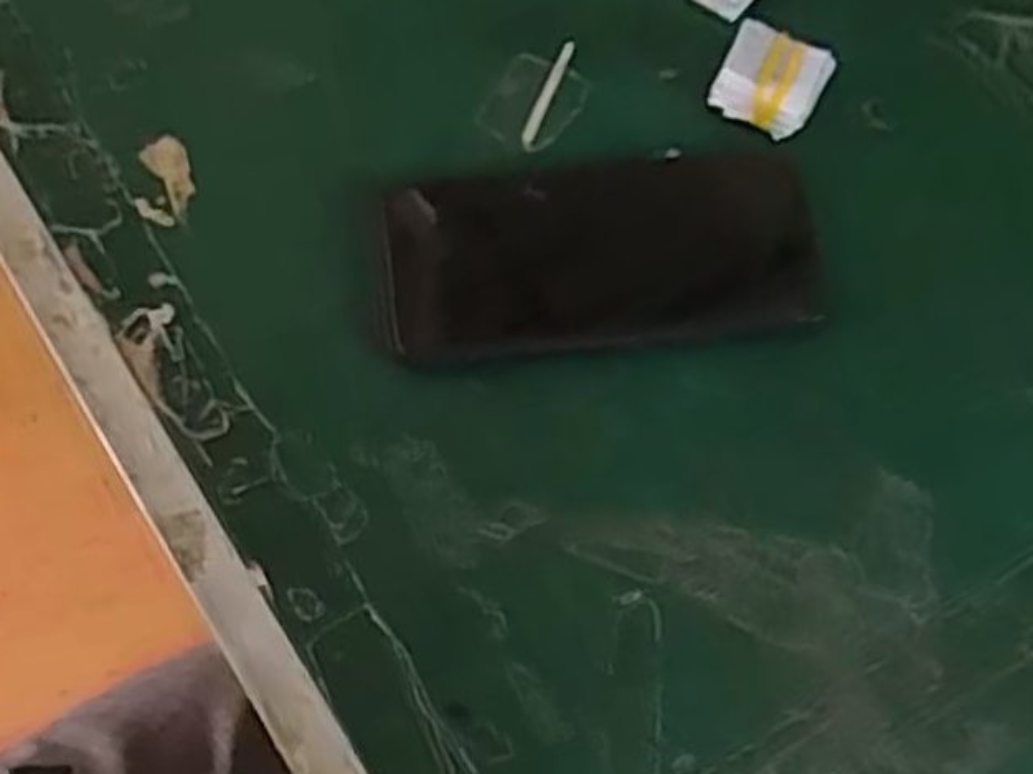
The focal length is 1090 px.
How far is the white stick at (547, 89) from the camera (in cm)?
43.8
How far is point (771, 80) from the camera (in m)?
0.412
